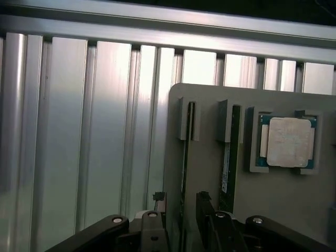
(1) Find the depth of the ram at pixel x=185, y=152. In metres, please. Round it.
Solution: Roughly 0.17 metres.
(2) what depth is the grey holder at pixel x=294, y=202 at
In metres, please. Round it.
Solution: Roughly 0.20 metres.
(3) how far away is the ram at pixel x=185, y=152 from the grey holder at pixel x=294, y=202
In metres, please. Round it.
Solution: Roughly 0.12 metres.
